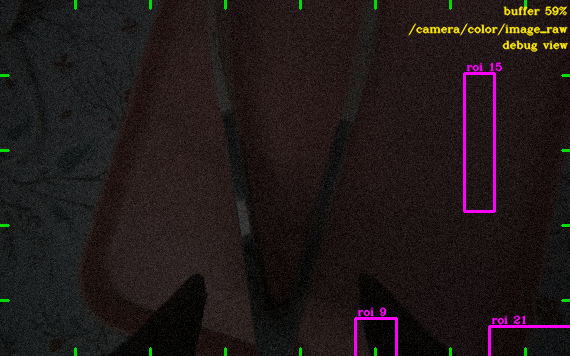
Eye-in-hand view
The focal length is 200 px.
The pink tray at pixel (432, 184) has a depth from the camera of 13.2 centimeters.
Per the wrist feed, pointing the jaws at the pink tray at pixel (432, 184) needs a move up.
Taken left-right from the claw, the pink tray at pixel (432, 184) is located 10.0 centimeters right.
